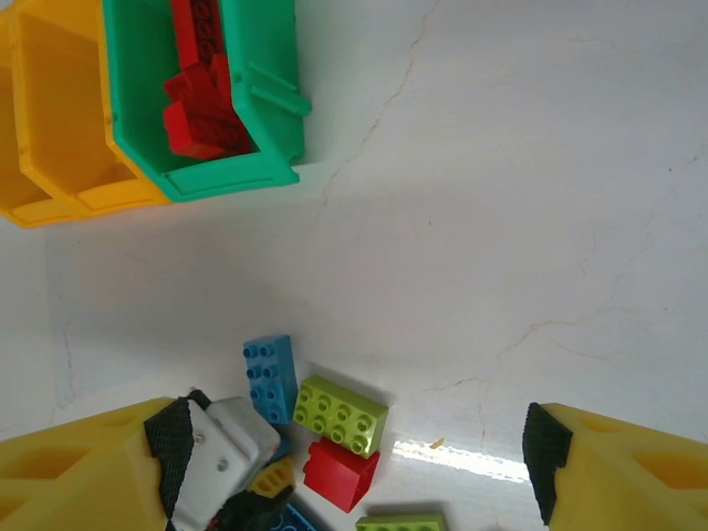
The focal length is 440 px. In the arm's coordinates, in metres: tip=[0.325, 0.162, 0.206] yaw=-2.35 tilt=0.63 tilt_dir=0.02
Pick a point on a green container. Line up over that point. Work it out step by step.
Green container: at (259, 27)
Where the gripper would land: (502, 309)
Offset right in the image ≈ -0.140 m
Offset up in the image ≈ 0.176 m
Image right, in the arm's axes = (cos(yaw), sin(yaw)) = (cos(-2.35), sin(-2.35)) = (-0.703, -0.711)
Image up, in the arm's axes = (-sin(yaw), cos(yaw)) = (0.711, -0.703)
Move = offset right × image right + offset up × image up = -0.140 × (-0.703, -0.711) + 0.176 × (0.711, -0.703) = (0.224, -0.024) m
Goal = tip + move = (0.325, 0.162) + (0.224, -0.024) = (0.549, 0.138) m
Distance to move = √(0.224² + (-0.024)²) = 0.225 m
Lined up already (within 0.02 m)? 0.225 ≥ 0.02, so no
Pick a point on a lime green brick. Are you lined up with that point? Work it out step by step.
Lime green brick: at (350, 419)
Where the gripper would land: (502, 309)
Offset right in the image ≈ -0.097 m
Offset up in the image ≈ -0.081 m
Image right, in the arm's axes = (cos(yaw), sin(yaw)) = (cos(-2.35), sin(-2.35)) = (-0.703, -0.711)
Image up, in the arm's axes = (-sin(yaw), cos(yaw)) = (0.711, -0.703)
Move = offset right × image right + offset up × image up = -0.097 × (-0.703, -0.711) + (-0.081) × (0.711, -0.703) = (0.011, 0.126) m
Goal = tip + move = (0.325, 0.162) + (0.011, 0.126) = (0.336, 0.288) m
Distance to move = √(0.011² + 0.126²) = 0.126 m
Lined up (within 0.02 m)? 0.126 ≥ 0.02, so no
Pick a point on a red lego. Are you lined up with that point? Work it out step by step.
Red lego: at (337, 475)
Where the gripper would land: (502, 309)
Offset right in the image ≈ -0.099 m
Offset up in the image ≈ -0.116 m
Image right, in the arm's axes = (cos(yaw), sin(yaw)) = (cos(-2.35), sin(-2.35)) = (-0.703, -0.711)
Image up, in the arm's axes = (-sin(yaw), cos(yaw)) = (0.711, -0.703)
Move = offset right × image right + offset up × image up = -0.099 × (-0.703, -0.711) + (-0.116) × (0.711, -0.703) = (-0.013, 0.152) m
Goal = tip + move = (0.325, 0.162) + (-0.013, 0.152) = (0.312, 0.314) m
Distance to move = √((-0.013)² + 0.152²) = 0.153 m
Lined up (within 0.02 m)? 0.153 ≥ 0.02, so no
